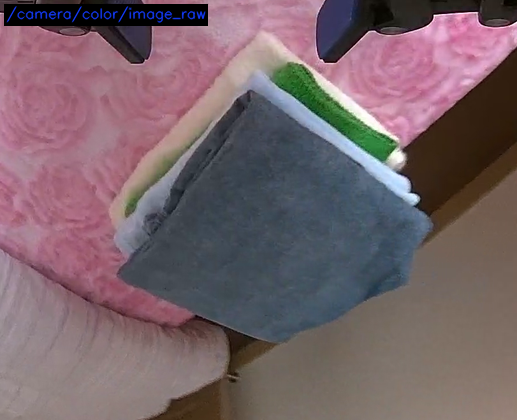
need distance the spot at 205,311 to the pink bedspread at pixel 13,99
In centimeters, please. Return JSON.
{"value_cm": 32.3}
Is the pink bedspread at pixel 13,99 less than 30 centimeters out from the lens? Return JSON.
{"value": false}
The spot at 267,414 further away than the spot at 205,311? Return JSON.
{"value": true}
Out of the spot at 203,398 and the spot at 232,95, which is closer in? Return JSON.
{"value": "spot at 232,95"}
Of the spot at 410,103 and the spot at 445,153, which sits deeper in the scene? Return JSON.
{"value": "spot at 445,153"}
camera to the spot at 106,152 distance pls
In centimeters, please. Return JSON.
{"value_cm": 53.4}
